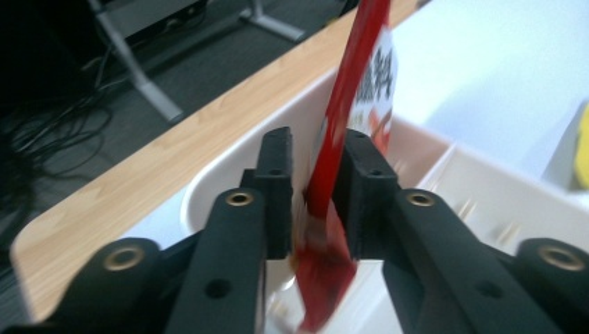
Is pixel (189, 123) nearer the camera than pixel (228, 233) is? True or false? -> false
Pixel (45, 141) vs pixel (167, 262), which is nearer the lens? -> pixel (167, 262)
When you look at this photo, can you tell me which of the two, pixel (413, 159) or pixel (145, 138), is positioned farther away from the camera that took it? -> pixel (145, 138)
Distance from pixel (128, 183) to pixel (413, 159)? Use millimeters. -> 248
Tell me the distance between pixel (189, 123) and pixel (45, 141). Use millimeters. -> 1393
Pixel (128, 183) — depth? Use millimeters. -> 280
